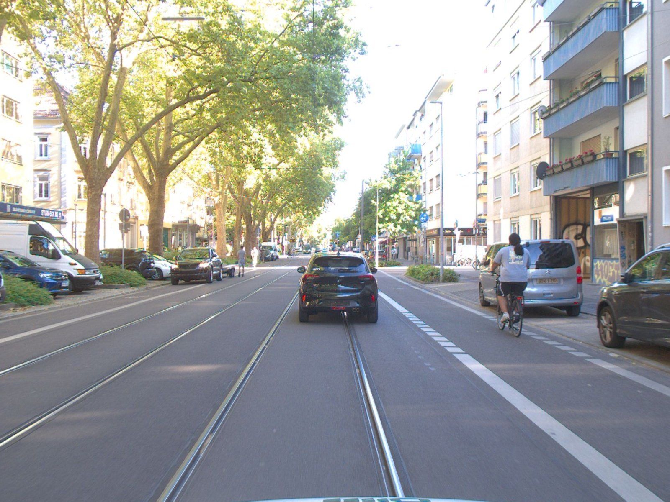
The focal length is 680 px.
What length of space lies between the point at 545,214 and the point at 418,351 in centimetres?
2567

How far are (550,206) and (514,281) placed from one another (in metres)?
21.7

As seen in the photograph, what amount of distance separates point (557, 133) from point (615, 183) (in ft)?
20.8

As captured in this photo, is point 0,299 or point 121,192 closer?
point 0,299

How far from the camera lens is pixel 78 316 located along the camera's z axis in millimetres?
16655

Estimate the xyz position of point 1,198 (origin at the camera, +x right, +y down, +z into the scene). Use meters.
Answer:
(-21.62, -3.22, 44.04)

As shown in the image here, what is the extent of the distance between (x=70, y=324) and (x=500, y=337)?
891cm

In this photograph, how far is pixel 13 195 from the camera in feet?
152

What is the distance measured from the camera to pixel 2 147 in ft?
145

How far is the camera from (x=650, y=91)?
73.6 feet

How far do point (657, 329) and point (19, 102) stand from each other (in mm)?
46551

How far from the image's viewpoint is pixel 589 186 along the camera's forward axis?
28.1 m

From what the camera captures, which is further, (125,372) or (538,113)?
(538,113)

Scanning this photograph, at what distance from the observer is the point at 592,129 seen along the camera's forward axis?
30329 mm

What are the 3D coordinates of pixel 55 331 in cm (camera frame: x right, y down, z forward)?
(-548, 150, 1331)

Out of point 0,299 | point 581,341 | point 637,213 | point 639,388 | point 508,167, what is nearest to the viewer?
point 639,388

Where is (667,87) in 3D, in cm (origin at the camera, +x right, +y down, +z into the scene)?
(1072, -503, 2167)

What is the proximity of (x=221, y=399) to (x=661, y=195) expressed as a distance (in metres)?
19.3

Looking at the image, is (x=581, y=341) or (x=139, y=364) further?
(x=581, y=341)

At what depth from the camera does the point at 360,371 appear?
8.68 meters

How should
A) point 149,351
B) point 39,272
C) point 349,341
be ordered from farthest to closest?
point 39,272 > point 349,341 > point 149,351

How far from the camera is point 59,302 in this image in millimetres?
21030

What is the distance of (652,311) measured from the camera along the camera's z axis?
32.8 ft
